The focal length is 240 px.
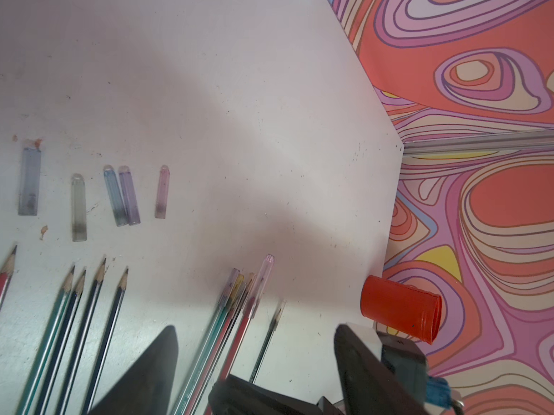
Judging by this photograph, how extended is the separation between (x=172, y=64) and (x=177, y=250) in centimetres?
18.3

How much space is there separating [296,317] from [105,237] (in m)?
0.337

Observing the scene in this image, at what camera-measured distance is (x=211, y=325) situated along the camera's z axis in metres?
0.295

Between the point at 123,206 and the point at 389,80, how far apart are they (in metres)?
0.661

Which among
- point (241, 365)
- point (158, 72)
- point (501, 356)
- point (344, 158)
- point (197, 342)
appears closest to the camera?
point (158, 72)

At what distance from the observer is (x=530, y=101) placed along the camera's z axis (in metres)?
0.598

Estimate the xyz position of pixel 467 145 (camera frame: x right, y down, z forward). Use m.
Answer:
(0.560, -0.173, 0.762)

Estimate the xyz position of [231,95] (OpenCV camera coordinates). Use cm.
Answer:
(-5.8, -13.2, 29.4)

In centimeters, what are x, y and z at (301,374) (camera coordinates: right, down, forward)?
(4.3, 29.2, 45.8)

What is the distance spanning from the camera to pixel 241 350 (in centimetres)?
33.7

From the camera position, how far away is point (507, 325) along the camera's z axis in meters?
0.605

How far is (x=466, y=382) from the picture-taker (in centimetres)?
61.5

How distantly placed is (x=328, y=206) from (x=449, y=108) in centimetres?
46.5

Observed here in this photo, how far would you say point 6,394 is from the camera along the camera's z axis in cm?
16.3

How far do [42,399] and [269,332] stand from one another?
0.271 m

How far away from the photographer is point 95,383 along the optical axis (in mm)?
204

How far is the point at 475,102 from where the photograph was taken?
2.080 feet

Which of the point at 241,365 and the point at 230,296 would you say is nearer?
the point at 230,296

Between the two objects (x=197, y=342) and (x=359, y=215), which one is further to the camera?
(x=359, y=215)

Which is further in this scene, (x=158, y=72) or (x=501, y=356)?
(x=501, y=356)

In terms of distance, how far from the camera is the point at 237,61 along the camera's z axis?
29.8cm

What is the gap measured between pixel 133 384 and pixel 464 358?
806mm

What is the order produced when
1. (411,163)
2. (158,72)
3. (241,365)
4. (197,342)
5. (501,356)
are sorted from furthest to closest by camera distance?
(411,163)
(501,356)
(241,365)
(197,342)
(158,72)
